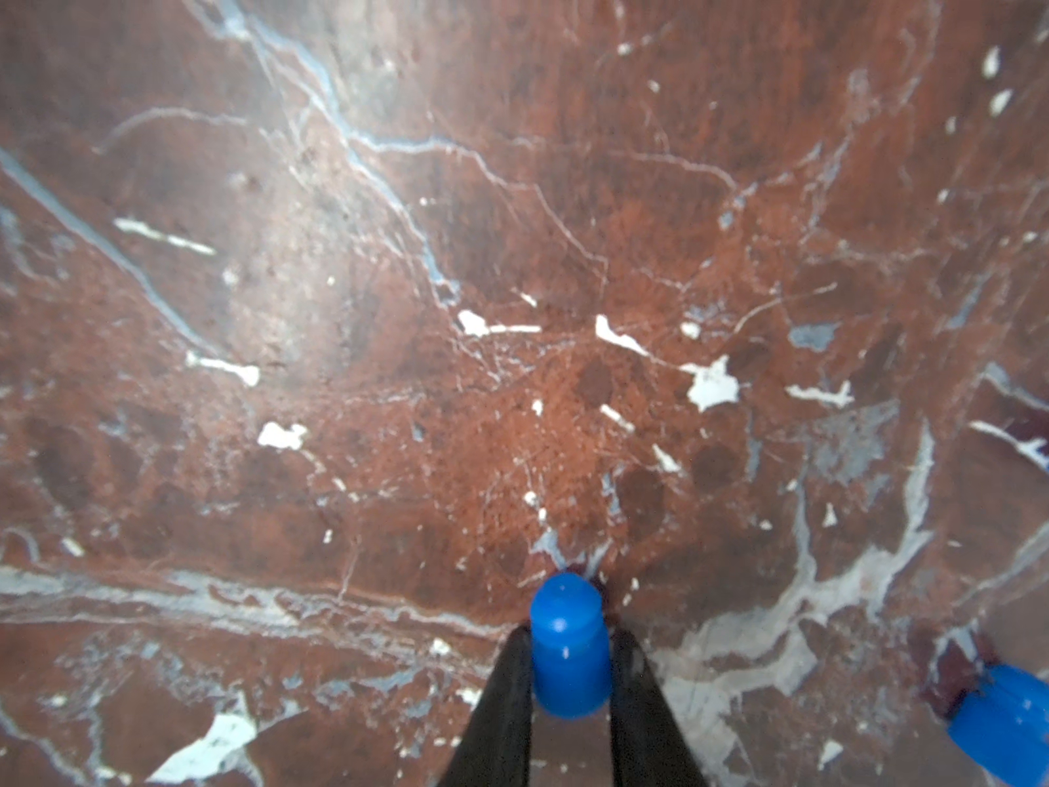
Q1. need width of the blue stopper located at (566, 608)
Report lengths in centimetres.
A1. 1.5 cm

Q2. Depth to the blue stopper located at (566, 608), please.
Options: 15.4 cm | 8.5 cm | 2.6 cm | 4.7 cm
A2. 8.5 cm

